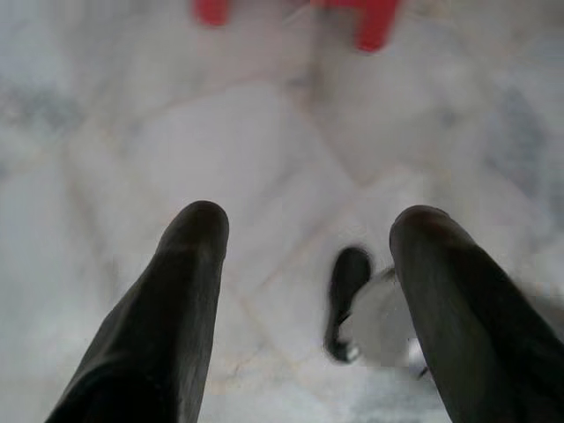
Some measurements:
Measured in 3D, the distance from point (256,293) to point (392,208) is 28.1 cm.
Point (218,242) lies at roughly 9.2 cm from the camera.
Point (133,205) sits 60.5 cm from the camera.
Point (414,399) sits 62.0 cm from the camera.
